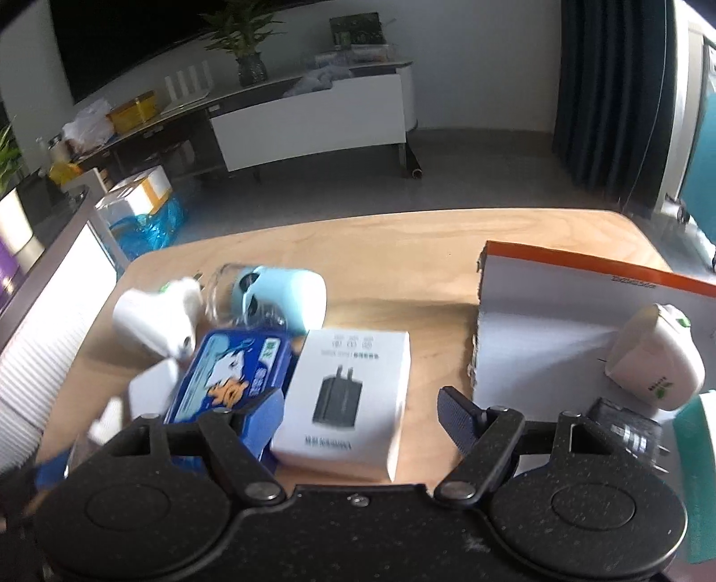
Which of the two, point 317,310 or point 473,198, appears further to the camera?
point 473,198

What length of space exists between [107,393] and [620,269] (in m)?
0.365

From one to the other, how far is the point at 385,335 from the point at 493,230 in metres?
0.155

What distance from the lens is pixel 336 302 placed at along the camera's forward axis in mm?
227

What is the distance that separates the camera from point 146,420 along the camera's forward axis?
0.078m

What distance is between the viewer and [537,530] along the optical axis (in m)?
0.041

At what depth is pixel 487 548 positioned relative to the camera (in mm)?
41

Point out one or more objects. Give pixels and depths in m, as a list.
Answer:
- white charger box (348, 399): 0.150 m

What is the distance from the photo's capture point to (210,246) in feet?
0.999

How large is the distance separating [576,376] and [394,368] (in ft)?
0.351

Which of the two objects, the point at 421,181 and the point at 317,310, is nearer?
the point at 317,310

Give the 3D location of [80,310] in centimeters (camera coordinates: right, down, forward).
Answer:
(-47.3, -0.6, 42.0)

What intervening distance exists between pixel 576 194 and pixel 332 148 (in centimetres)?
84.5

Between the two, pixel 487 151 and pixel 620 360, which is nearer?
pixel 620 360

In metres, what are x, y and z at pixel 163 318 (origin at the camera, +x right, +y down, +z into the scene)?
(-0.125, 0.003, 0.188)

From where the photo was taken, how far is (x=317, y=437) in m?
0.140

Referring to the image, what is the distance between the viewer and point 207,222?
1104mm

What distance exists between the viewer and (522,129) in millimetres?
1175
